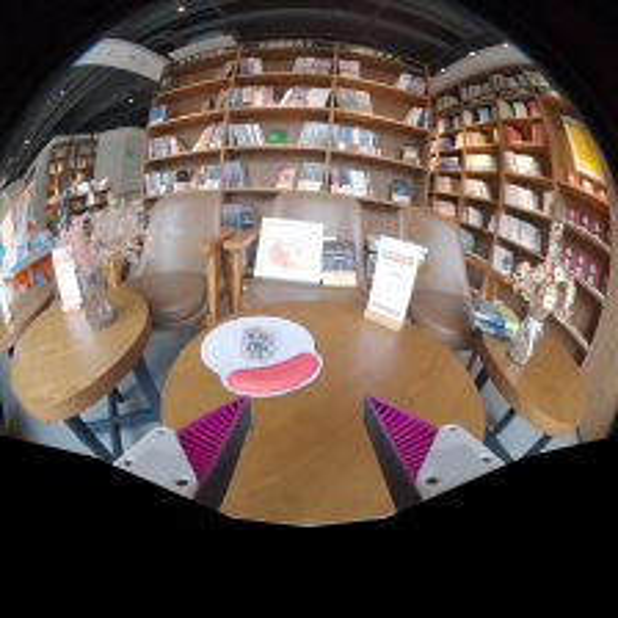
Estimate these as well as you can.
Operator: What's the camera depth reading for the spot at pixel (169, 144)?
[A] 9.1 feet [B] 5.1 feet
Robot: [B] 5.1 feet
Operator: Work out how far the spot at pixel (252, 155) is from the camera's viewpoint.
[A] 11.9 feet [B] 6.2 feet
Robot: [B] 6.2 feet
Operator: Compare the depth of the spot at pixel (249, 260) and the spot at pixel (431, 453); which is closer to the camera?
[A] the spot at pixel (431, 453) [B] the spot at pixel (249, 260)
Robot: [A] the spot at pixel (431, 453)
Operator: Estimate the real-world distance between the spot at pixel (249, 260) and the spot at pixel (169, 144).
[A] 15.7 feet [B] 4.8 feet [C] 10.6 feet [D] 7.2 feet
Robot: [B] 4.8 feet
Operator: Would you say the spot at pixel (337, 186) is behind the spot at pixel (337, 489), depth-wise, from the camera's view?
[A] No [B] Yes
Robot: [B] Yes
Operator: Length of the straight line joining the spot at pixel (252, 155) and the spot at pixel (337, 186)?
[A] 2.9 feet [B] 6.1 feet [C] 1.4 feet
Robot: [A] 2.9 feet
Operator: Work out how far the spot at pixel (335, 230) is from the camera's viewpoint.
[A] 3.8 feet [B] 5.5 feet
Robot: [A] 3.8 feet
